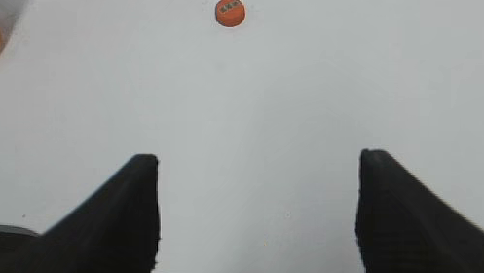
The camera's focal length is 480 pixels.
How far does the hand have to reach forward to get level with the cap? I need it in mm. around 349 millimeters
So is the cap left of the fingers, or right of them? left
